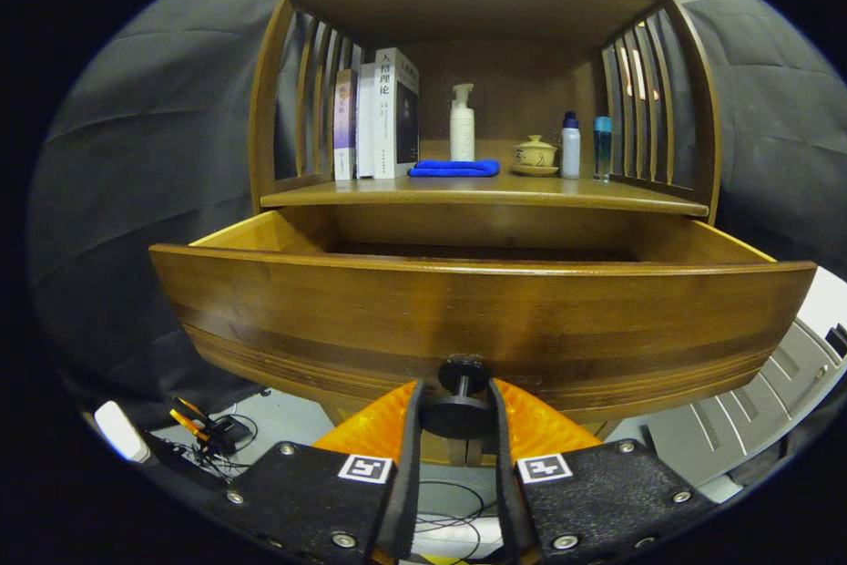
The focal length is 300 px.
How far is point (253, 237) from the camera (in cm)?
26.8
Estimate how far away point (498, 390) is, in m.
0.120
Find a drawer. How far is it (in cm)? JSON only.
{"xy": [484, 316], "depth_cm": 12.7}
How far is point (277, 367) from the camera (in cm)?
16.0
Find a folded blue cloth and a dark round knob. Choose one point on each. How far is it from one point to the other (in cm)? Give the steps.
Folded blue cloth: pixel (454, 169), depth ≈ 46.2 cm
Dark round knob: pixel (458, 413), depth ≈ 10.8 cm
Gap in the image plane ≈ 23.5 cm
Depth gap = 46.2 − 10.8 = 35.4 cm
Distance = √(gap in the image plane² + depth gap²) = √(23.5² + 35.4²) = 42.5 cm
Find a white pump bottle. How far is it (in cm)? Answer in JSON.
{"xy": [461, 124], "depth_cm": 48.2}
